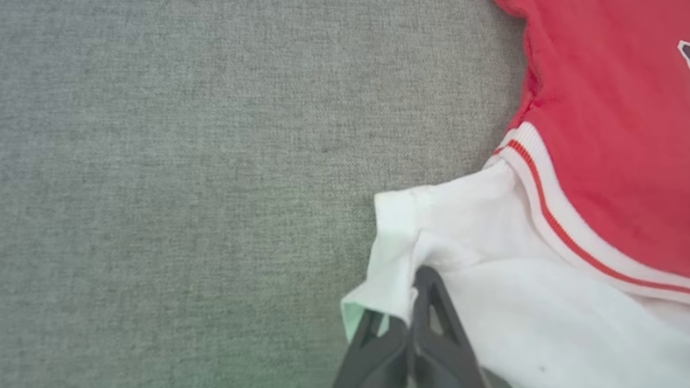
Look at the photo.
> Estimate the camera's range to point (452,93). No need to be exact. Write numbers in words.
sixteen centimetres
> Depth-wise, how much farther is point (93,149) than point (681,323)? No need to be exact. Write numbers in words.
three centimetres
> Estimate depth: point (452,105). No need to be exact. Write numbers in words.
sixteen centimetres
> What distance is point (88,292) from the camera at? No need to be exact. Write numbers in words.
fourteen centimetres
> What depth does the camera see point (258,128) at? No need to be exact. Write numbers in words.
fifteen centimetres
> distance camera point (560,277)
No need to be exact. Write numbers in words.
twelve centimetres
